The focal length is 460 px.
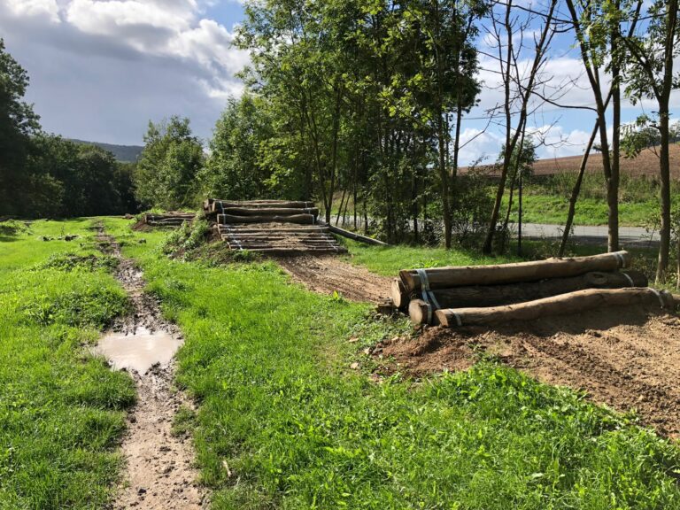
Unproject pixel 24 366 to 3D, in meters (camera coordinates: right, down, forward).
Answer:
(-3.44, 1.21, 4.97)

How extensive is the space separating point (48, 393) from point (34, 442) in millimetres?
944

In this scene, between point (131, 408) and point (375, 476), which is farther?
point (131, 408)

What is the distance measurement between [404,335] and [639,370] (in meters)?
2.34

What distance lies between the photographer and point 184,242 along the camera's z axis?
1423 cm

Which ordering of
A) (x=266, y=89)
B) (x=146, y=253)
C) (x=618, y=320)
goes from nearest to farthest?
(x=618, y=320) → (x=146, y=253) → (x=266, y=89)

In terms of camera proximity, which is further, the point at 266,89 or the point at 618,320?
the point at 266,89

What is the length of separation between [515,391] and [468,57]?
11.8 meters

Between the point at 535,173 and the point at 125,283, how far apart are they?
38.1 feet

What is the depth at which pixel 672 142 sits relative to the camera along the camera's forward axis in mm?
8664

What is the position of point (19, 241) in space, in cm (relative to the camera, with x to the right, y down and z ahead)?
(-1290, -55, 1831)

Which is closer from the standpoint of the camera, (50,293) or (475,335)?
(475,335)

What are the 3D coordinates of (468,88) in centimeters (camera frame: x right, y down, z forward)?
(374, -485, 1323)

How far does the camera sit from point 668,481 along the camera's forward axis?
9.18 feet

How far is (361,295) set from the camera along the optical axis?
8.49m

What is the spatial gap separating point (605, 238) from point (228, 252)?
1445 cm

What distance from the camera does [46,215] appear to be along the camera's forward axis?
49562mm

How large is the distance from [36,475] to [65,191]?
66.1 meters

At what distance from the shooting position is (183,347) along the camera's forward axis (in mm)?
5805

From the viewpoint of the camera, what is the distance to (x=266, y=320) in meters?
6.54

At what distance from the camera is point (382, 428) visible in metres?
3.62

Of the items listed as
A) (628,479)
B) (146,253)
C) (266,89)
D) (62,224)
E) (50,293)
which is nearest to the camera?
(628,479)

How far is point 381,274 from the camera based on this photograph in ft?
34.5
